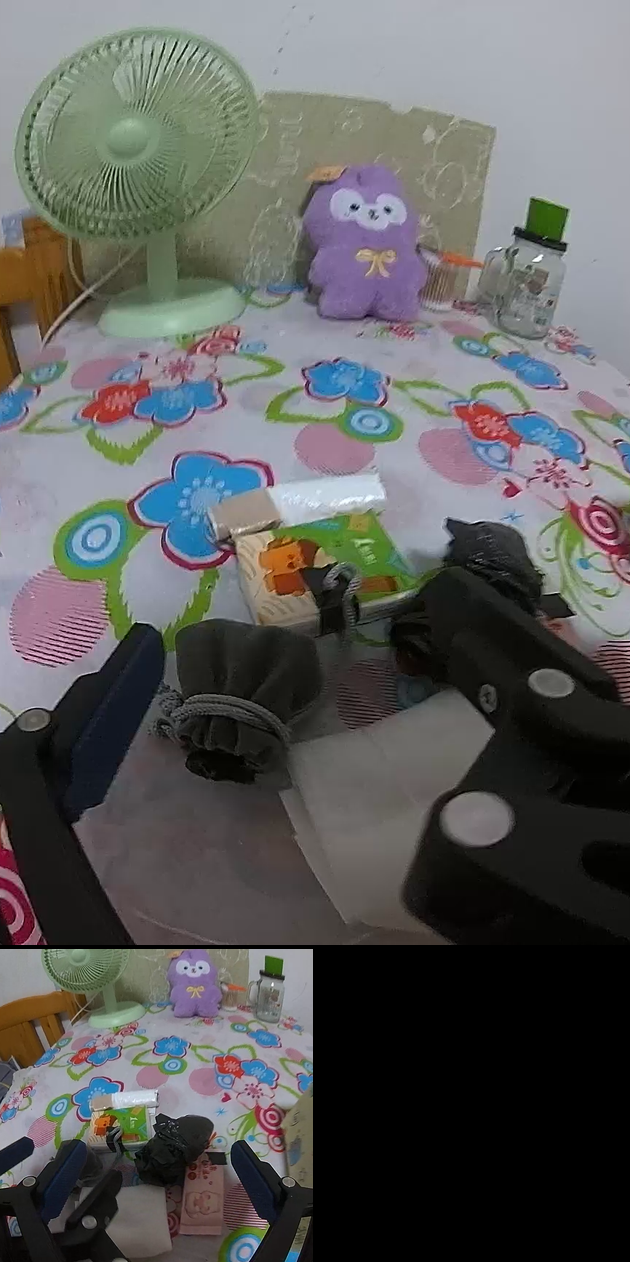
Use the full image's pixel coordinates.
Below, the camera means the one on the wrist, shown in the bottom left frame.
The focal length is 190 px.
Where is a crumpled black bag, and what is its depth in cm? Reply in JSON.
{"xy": [178, 1140], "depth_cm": 17.2}
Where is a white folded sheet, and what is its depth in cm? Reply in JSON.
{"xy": [141, 1211], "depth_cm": 14.5}
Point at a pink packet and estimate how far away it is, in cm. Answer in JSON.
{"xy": [203, 1196], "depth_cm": 15.8}
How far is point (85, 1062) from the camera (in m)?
0.365
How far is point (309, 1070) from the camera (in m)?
0.284
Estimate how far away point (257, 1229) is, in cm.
12.9
